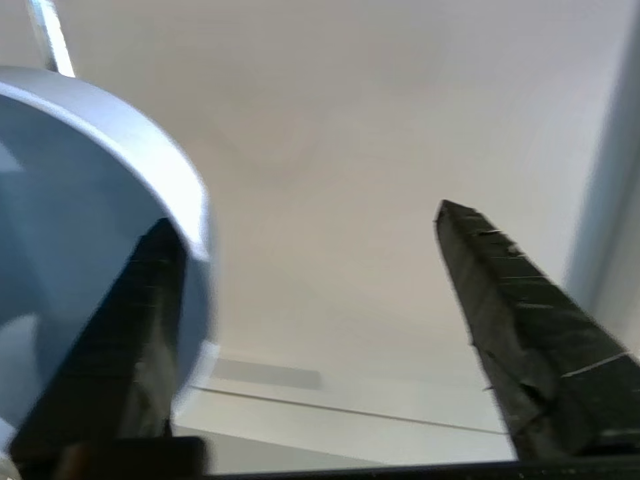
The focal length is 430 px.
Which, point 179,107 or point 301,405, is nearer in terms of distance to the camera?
point 179,107

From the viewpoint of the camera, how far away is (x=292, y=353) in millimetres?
320

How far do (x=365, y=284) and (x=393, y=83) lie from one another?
0.122 m

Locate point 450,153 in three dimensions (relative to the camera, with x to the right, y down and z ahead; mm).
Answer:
(67, -45, 232)

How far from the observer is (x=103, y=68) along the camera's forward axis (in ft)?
0.782

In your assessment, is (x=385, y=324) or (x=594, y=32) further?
(x=385, y=324)

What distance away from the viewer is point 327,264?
0.278m

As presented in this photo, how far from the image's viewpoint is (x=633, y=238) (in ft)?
0.760

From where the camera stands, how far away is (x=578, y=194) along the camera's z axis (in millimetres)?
232

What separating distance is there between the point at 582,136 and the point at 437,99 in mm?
71

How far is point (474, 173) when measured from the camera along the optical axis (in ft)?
0.773

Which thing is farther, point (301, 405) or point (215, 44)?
point (301, 405)

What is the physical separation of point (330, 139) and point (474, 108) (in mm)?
73

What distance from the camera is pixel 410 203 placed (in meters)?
0.249

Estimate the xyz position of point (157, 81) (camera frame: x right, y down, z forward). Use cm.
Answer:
(-9.1, -8.9, 23.7)

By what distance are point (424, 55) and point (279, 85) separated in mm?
73

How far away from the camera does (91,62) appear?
9.35 inches

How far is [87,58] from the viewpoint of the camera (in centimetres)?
23.7

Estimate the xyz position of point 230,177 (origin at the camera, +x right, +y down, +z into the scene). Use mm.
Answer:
(-55, -37, 259)

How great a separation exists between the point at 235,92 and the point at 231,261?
4.36 inches

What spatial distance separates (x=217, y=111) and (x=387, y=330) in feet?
0.578
